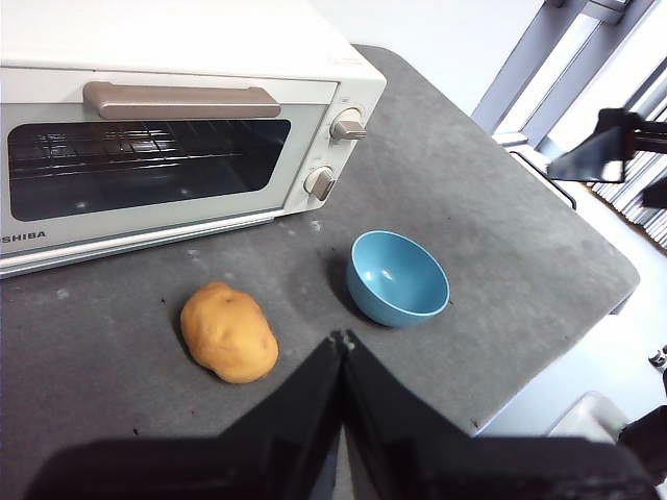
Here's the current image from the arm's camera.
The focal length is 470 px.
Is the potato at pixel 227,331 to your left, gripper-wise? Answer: Yep
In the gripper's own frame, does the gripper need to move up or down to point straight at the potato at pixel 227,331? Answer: Down.
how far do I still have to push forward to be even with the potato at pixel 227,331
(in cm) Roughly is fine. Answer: 23 centimeters.
